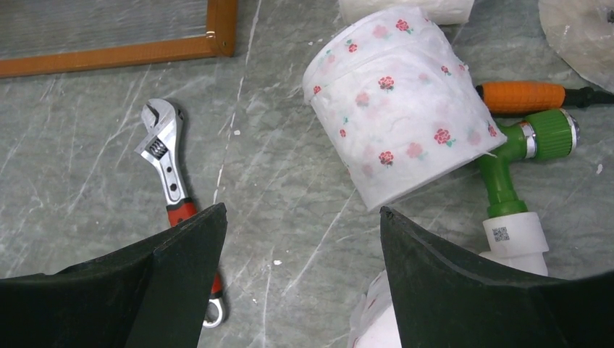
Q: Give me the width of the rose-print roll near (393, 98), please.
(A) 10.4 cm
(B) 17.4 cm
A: A
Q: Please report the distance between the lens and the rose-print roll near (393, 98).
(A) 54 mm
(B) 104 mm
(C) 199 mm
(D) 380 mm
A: C
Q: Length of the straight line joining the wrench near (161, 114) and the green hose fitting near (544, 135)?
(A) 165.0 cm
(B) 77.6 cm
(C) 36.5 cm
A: C
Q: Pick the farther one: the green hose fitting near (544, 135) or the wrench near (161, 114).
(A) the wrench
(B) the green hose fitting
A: A
